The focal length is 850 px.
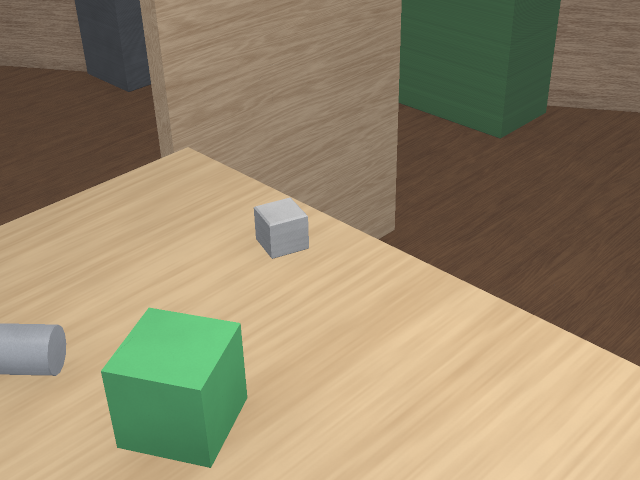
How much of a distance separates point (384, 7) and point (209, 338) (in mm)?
1399

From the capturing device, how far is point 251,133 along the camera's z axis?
1.551 meters

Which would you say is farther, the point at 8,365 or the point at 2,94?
the point at 2,94

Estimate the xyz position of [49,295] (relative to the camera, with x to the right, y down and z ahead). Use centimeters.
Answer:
(-16.4, 3.4, 51.3)

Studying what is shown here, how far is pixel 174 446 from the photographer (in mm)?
394

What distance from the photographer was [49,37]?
289.3cm

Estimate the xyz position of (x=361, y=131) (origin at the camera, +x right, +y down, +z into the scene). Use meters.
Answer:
(0.087, -0.228, 1.784)

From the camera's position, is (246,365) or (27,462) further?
(246,365)

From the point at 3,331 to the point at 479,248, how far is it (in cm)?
159.5

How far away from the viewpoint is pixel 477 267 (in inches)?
74.10

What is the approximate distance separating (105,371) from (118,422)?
0.031 metres

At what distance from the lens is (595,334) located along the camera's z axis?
1.678 m

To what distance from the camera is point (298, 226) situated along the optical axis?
1.759 ft

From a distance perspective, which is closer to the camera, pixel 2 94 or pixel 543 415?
pixel 543 415

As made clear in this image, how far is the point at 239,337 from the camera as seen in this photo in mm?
409

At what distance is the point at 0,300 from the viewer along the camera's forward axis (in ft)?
1.673

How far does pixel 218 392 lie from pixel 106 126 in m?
2.276

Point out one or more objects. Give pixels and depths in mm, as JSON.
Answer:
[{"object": "block", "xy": [176, 386], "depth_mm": 372}]
